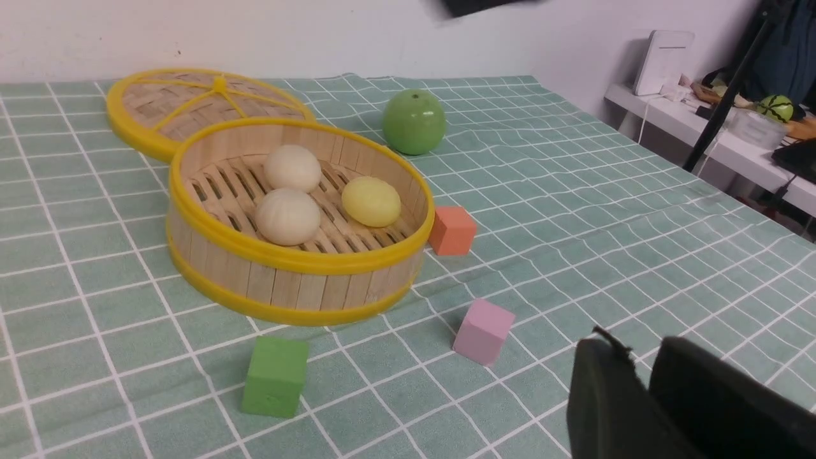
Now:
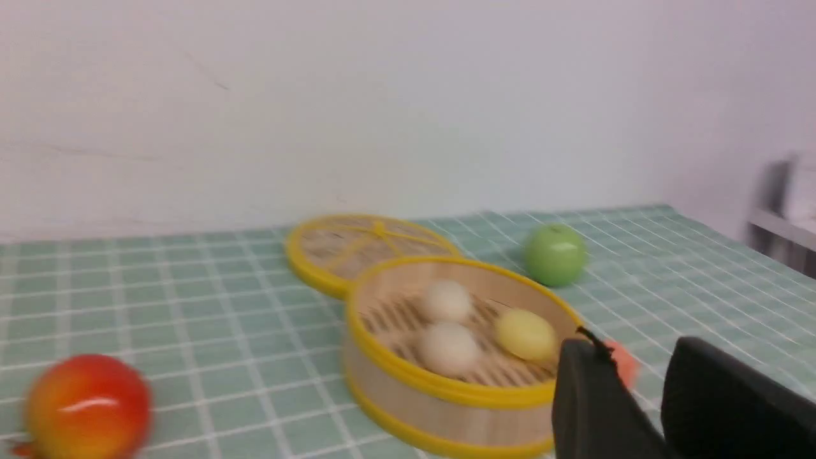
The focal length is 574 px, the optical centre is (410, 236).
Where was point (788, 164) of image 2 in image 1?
[648, 42]
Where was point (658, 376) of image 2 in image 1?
[497, 240]
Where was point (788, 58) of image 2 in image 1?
out of view
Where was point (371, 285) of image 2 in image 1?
[204, 148]
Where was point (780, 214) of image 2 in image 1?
[634, 91]
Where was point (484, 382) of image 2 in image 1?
[324, 250]
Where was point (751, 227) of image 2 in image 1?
[605, 102]
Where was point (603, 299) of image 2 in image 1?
[458, 169]
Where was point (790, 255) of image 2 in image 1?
[636, 130]
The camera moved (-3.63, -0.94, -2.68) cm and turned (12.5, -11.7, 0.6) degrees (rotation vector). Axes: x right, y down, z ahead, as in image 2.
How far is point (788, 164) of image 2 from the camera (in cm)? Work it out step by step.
In image 1: (648, 42)
Lens distortion: small
Corrected for the turn = (648, 42) rotated by (-12.5, 11.7, -0.6) degrees = (782, 157)
Disparity in y = 157 - 164 = -7 px, too small to triangulate
Estimated depth ≈ 124.5 cm
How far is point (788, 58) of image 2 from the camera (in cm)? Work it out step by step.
In image 1: out of view, so can't triangulate
Estimated depth ≈ 108.0 cm
